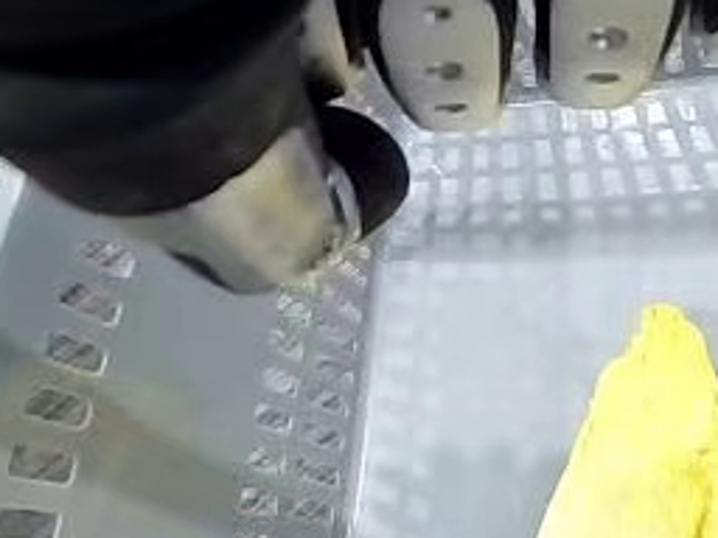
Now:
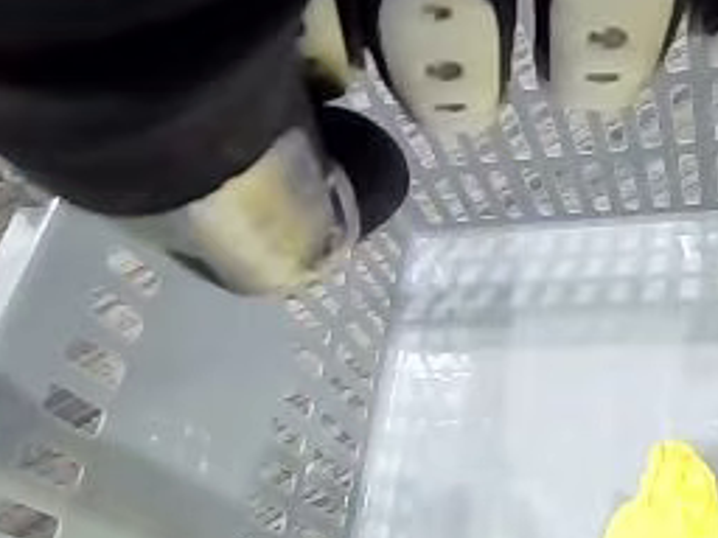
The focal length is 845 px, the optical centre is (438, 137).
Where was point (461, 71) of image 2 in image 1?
on the gripper
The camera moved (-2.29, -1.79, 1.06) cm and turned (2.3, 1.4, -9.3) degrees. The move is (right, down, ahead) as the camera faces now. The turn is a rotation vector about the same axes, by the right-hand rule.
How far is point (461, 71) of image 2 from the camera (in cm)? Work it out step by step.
In image 1: it moves with the camera, so can't triangulate
Depth by eye ≈ 10.4 cm
